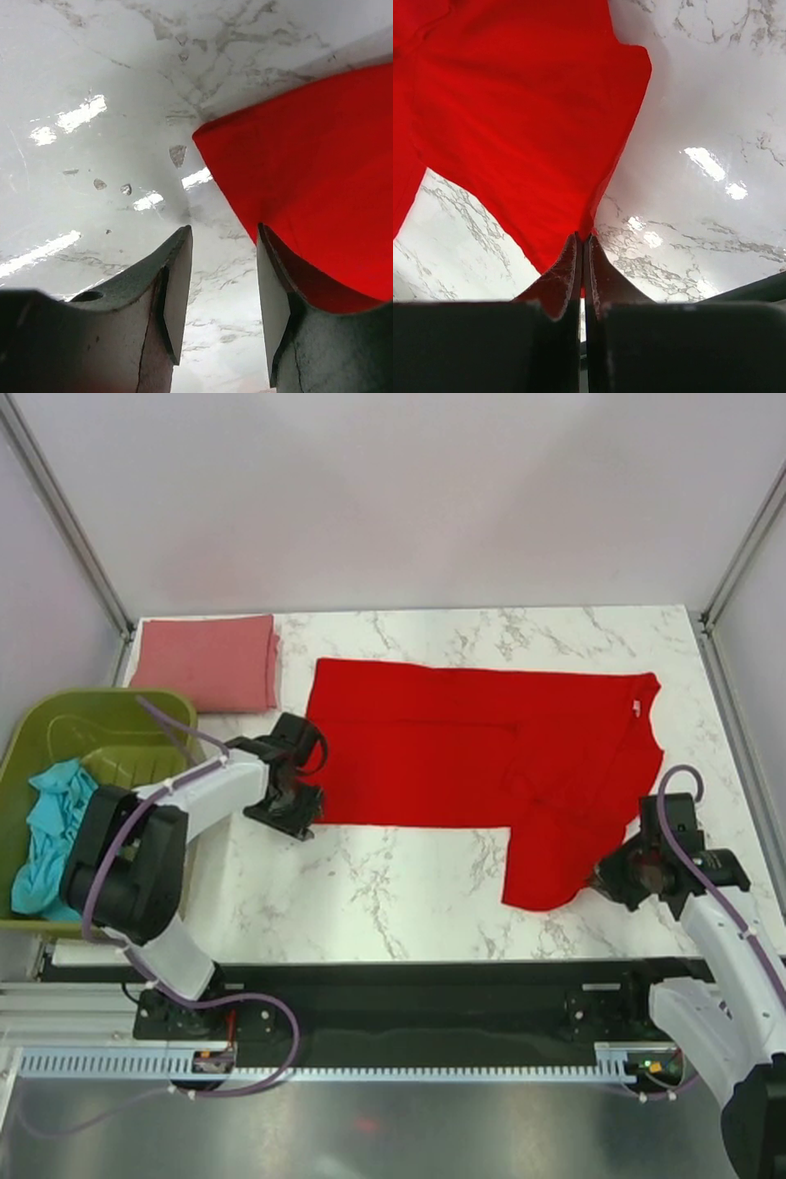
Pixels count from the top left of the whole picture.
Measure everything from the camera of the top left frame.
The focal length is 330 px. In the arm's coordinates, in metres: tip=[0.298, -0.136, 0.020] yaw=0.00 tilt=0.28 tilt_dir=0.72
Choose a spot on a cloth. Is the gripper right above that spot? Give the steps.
Cloth: at (371, 174)
Going straight down, the gripper lands at: (215, 217)
Error right in the image ~ 0.073 m
Error up in the image ~ 0.018 m
Image right, in the arm's axes = (cos(yaw), sin(yaw)) = (cos(0.00), sin(0.00)) = (1.000, 0.000)
Image up, in the arm's axes = (-sin(yaw), cos(yaw)) = (0.000, 1.000)
Move = error right * image right + error up * image up = 0.073 * (1.000, 0.000) + 0.018 * (0.000, 1.000) = (0.073, 0.018) m
Target = tip + move = (0.298, -0.136) + (0.073, 0.018) = (0.371, -0.118) m
Length of the move = sqrt(0.073**2 + 0.018**2) = 0.075 m
Lined up (within 0.02 m)? 0.075 >= 0.02, so no
